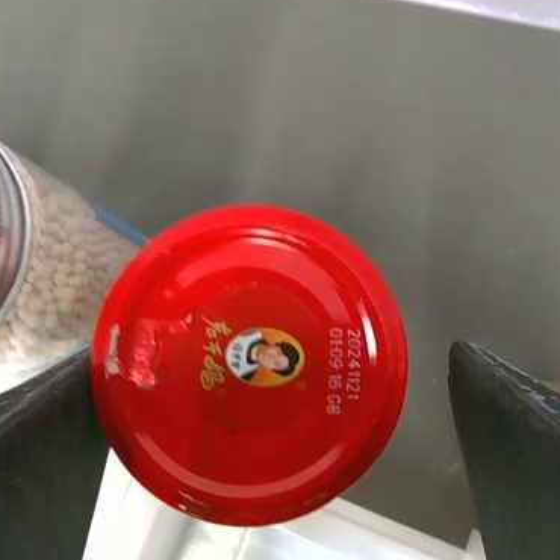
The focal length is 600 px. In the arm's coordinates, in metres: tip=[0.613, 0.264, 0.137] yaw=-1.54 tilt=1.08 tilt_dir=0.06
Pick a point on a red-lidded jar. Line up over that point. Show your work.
Red-lidded jar: pixel (250, 348)
Going straight down, the gripper lands at: (284, 354)
Offset right in the picture ≈ -0.005 m
Offset up in the picture ≈ -0.001 m
Picture right, in the arm's axes = (cos(yaw), sin(yaw)) = (cos(-1.54), sin(-1.54)) = (0.031, -1.000)
Picture up, in the arm's axes = (-sin(yaw), cos(yaw)) = (1.000, 0.031)
Move = offset right * picture right + offset up * picture up = -0.005 * (0.031, -1.000) + (-0.001) * (1.000, 0.031) = (-0.001, 0.005) m
Target = tip + move = (0.613, 0.264) + (-0.001, 0.005) = (0.612, 0.269) m
Length of the move = sqrt((-0.001)^2 + 0.005^2) = 0.005 m
Lined up already (within 0.02 m)? 0.005 < 0.02, so yes
